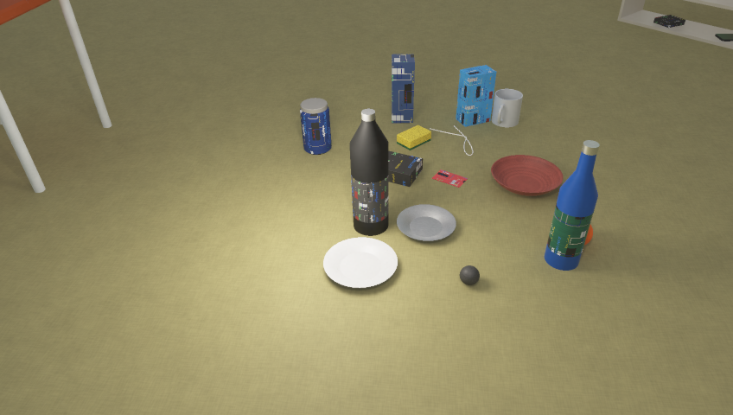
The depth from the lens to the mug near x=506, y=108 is 1.69 meters.
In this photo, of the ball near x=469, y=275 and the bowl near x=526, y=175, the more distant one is the bowl.
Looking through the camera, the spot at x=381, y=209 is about 1.27 meters away.
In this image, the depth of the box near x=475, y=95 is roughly 1.68 meters.
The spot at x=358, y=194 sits 1.24 meters from the camera.
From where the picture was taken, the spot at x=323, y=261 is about 1.21 meters away.
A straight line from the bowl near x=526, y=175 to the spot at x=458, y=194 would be 0.22 meters long.
